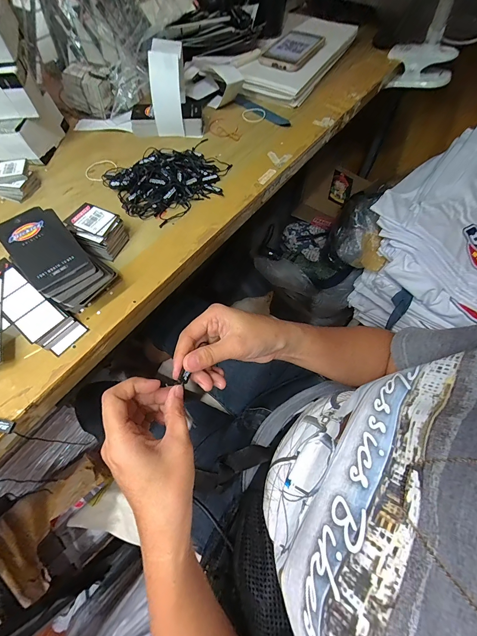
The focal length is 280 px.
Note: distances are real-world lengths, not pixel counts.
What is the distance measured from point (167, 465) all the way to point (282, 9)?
837 millimetres

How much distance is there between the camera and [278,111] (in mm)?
496

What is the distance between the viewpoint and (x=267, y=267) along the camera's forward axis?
883 millimetres

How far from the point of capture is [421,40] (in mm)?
589

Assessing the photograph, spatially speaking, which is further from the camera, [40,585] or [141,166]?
[40,585]

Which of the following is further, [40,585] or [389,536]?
[40,585]

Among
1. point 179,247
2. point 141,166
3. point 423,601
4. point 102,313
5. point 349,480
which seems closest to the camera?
point 423,601

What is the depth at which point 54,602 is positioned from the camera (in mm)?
623

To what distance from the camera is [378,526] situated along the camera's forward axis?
18.3 centimetres

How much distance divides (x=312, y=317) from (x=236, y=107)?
2.061ft

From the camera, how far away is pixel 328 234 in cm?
96.7

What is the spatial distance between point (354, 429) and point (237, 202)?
30.6cm

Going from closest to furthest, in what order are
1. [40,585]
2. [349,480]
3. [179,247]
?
[349,480] < [179,247] < [40,585]

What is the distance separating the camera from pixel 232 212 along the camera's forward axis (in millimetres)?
368

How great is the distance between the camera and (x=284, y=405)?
0.381 meters

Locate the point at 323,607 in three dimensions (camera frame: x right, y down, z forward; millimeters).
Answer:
(50, 172, 167)

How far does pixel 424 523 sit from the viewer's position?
0.168 m

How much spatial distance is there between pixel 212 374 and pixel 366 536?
0.534ft

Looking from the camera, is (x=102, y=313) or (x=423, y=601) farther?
(x=102, y=313)

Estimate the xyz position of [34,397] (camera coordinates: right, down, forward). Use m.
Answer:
(-0.183, 0.072, 0.252)

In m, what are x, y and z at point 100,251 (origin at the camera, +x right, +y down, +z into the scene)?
(-0.158, -0.076, 0.322)

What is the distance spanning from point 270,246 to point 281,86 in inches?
19.47

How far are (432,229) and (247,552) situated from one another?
0.741 meters
